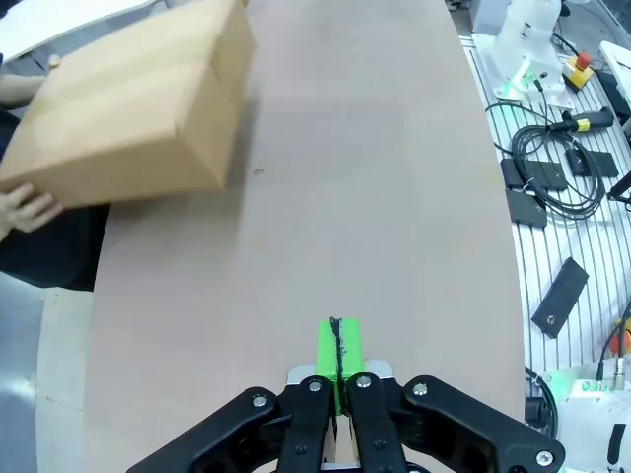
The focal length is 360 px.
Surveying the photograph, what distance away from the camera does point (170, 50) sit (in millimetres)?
342

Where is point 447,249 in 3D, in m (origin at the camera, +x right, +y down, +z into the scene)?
(0.173, 0.012, 0.441)

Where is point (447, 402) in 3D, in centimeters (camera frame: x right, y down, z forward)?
(3.9, 4.7, 9.1)

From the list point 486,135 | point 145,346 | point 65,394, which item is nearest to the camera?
point 145,346

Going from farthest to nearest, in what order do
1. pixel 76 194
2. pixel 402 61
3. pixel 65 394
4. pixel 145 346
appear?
pixel 65 394 > pixel 402 61 > pixel 145 346 > pixel 76 194

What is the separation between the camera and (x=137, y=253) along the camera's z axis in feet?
1.54

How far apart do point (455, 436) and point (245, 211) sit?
426 millimetres

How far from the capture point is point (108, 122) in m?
0.32

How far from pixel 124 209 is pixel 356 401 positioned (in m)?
0.51

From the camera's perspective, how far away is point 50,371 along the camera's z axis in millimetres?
1270

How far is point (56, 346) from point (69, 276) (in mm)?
1137

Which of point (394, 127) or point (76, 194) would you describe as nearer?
point (76, 194)

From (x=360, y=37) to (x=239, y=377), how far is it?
0.60 meters

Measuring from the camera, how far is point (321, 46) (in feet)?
1.92

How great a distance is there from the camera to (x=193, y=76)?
1.030 ft

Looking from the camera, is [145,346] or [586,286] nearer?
[145,346]

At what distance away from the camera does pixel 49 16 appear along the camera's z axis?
2.734 feet

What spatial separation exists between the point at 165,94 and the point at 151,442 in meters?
0.42

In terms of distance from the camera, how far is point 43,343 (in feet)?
4.33

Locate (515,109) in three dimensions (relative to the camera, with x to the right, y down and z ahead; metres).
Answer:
(0.461, -0.299, 0.687)

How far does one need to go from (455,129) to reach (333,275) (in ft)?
0.97

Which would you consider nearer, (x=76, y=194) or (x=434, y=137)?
(x=76, y=194)

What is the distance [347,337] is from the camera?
5.37 inches
